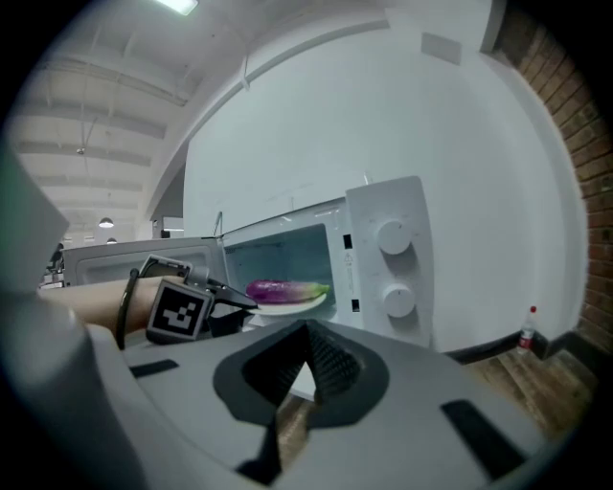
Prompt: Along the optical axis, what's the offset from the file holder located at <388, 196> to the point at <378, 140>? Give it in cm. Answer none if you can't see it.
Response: none

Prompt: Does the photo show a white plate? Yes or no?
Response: Yes.

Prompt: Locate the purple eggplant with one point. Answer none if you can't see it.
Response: <283, 288>

